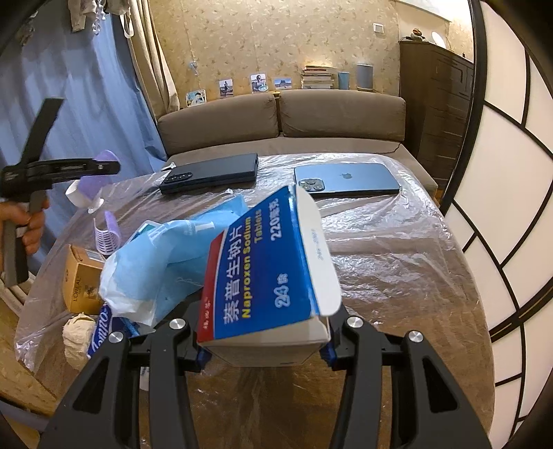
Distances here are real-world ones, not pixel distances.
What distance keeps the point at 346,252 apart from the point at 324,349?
14.1 centimetres

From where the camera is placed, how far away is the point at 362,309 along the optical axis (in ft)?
0.516

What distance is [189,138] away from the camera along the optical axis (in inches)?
58.43

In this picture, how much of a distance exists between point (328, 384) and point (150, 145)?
183.9 centimetres

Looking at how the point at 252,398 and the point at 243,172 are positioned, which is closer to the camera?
the point at 252,398

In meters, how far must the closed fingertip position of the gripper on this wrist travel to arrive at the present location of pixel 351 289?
0.085

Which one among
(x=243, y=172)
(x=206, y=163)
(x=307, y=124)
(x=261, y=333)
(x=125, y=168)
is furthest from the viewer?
(x=307, y=124)

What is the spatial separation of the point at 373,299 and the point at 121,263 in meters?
0.202

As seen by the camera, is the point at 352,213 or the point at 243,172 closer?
the point at 352,213

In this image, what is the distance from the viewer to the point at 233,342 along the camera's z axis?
0.067m

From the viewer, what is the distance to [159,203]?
0.308 metres

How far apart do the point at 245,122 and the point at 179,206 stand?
1332 millimetres

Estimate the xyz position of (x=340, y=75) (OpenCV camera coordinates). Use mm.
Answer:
(565, -1207, 1227)

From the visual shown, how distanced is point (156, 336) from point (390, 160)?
389 millimetres

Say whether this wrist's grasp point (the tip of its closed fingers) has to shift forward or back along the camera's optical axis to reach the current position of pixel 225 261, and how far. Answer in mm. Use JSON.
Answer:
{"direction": "back", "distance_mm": 38}

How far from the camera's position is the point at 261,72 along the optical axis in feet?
4.431

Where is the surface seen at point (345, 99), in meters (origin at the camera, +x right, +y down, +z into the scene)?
(0.545, -0.925, 1.186)

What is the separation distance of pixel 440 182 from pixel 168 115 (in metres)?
2.335

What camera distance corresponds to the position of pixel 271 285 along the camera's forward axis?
0.232ft

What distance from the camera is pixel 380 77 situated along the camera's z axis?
3.960ft

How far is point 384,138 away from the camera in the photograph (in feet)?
4.227

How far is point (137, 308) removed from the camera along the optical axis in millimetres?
115

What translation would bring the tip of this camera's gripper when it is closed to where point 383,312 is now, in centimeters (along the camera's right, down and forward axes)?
(9.7, 2.9, 2.2)

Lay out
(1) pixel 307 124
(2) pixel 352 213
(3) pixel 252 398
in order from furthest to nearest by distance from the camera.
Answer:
(1) pixel 307 124, (2) pixel 352 213, (3) pixel 252 398

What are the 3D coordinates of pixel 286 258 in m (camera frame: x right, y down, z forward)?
(0.007, 0.009, 0.073)

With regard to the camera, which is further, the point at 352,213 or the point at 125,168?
the point at 125,168

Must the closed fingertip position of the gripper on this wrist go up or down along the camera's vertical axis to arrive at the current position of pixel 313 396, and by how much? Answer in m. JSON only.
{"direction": "down", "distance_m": 0.079}
